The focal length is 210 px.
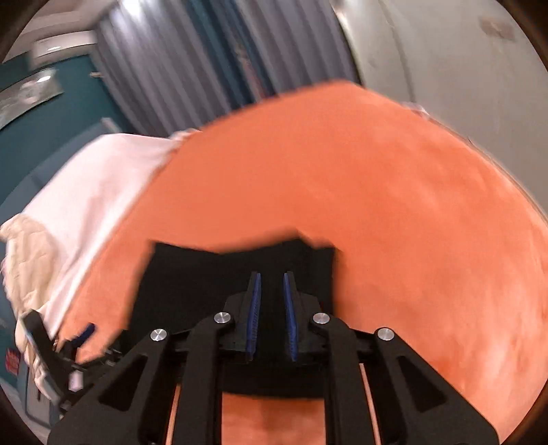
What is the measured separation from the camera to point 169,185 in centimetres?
73.2

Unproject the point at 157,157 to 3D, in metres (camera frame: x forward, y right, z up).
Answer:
(1.038, -0.659, 0.372)

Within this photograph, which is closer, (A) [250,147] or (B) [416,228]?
(B) [416,228]

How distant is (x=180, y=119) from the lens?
183.4cm

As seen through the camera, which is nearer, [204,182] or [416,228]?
[416,228]

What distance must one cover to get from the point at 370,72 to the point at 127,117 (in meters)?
2.88

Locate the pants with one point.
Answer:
[192,274]

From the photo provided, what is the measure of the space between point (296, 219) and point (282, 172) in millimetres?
167

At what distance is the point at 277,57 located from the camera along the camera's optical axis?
1437mm

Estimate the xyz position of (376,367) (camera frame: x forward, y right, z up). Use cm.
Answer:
(5.7, 3.8, -5.3)

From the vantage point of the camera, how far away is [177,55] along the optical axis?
1.37 m

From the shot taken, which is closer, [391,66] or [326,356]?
[326,356]

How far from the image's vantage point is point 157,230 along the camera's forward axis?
50.5cm

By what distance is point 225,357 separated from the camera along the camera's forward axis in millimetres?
67

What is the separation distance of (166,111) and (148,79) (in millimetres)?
439

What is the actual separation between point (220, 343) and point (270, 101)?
1416 millimetres

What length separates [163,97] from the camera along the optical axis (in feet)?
5.43

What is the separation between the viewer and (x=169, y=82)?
1550 mm
